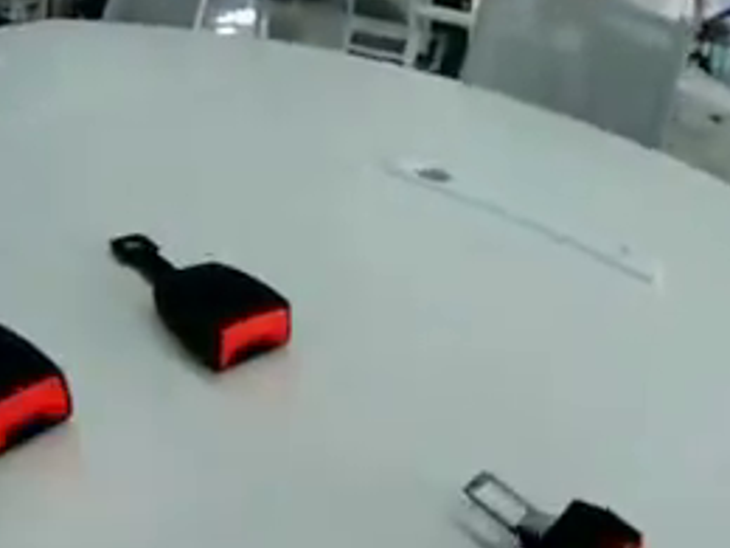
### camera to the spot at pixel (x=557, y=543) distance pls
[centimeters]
About 21.0cm from the camera.

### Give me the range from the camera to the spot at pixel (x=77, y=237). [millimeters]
Its depth is about 390mm.

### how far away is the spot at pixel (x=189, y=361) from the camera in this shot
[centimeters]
It's 29.7cm away.

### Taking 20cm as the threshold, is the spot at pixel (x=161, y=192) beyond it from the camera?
Yes.

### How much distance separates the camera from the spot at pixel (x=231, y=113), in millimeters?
Maybe 717mm.

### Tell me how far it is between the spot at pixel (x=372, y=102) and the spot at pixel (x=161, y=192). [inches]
It's about 18.8in.

